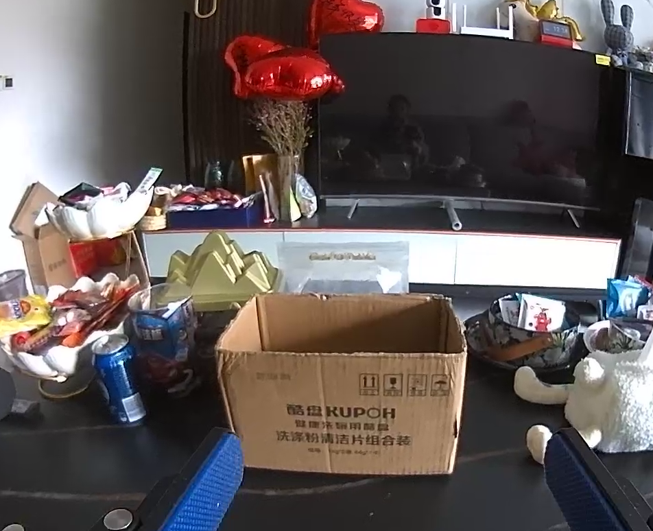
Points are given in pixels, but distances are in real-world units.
The segment joining the spot at pixel (431, 395) and the spot at pixel (196, 341) has a length of 0.3 m.
The spot at pixel (168, 123) lies at roughly 3.5 m from the camera.
Between the spot at pixel (630, 442) and the spot at pixel (212, 193), the object deeper in the scene is the spot at pixel (212, 193).
The spot at pixel (196, 341) is at a depth of 0.6 m.
From the lens, the spot at pixel (62, 105) is about 2.2 m away.
Measured from the camera, the closer of the spot at pixel (466, 125) and the spot at pixel (431, 395) is the spot at pixel (431, 395).
Measured point to point, the spot at pixel (168, 123) and the spot at pixel (212, 193) are 2.2 m apart.
